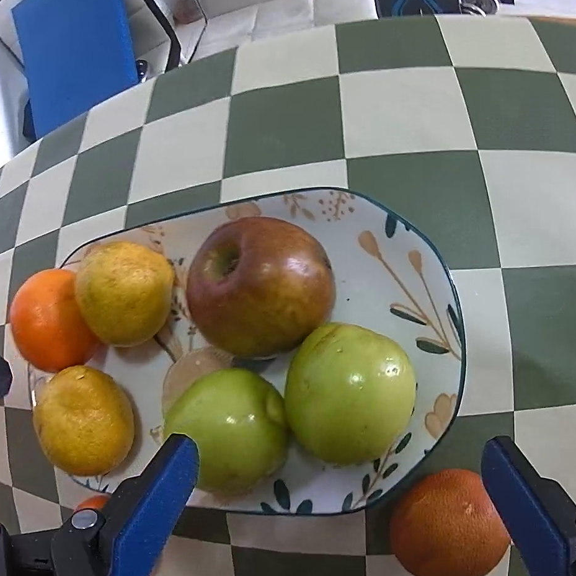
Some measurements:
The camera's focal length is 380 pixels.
<question>If this photo were rotated 90 degrees clockwise, would the red apple at <260, 286> be below or above the green apple at <349, 378>?
[A] below [B] above</question>
<answer>B</answer>
<question>Suppose a pointer is wrongly resting on the red apple at <260, 286> instead of the green apple at <349, 378>. To fix it, should it slide right or left in the picture?
[A] left [B] right</question>
<answer>B</answer>
<question>If the photo were rotated 90 degrees clockwise, which would be further left: the red apple at <260, 286> or the green apple at <349, 378>?
[A] the red apple [B] the green apple</question>
<answer>B</answer>
